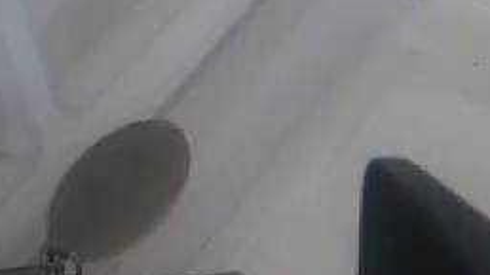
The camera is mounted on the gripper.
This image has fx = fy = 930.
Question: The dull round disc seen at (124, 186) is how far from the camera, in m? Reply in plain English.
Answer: The distance from the camera to the dull round disc seen at (124, 186) is 0.312 m.

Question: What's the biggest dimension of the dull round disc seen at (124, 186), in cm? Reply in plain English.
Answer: The longest measurement of the dull round disc seen at (124, 186) is around 5.6 cm.

